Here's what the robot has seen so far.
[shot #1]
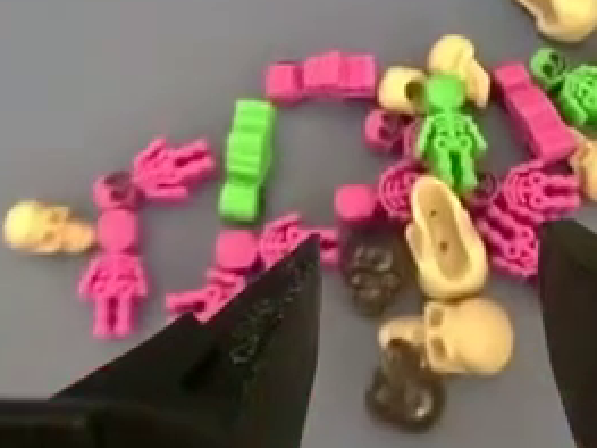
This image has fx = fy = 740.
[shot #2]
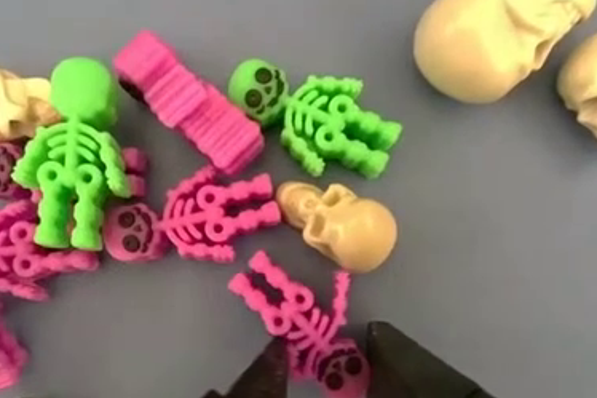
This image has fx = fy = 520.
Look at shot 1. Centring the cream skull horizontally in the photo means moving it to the left.
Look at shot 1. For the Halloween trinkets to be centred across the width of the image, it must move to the left.
